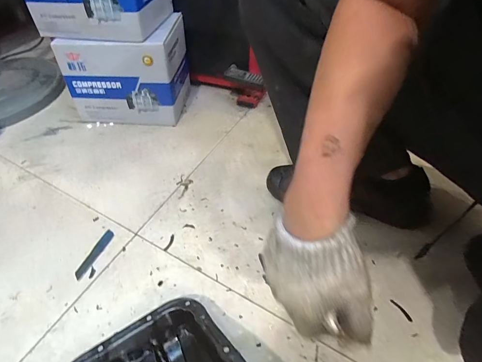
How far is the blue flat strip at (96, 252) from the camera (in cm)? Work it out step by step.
Edges: (112, 230), (76, 279)
Actual span ≈ 10.8 cm
Apparent span = √((112 - 76)² + (279 - 230)²) = 61 px
Focal length ≈ 310 px
Distance = focal length · actual span / apparent span = 310 · 10.8 / 61 = 54.9 cm
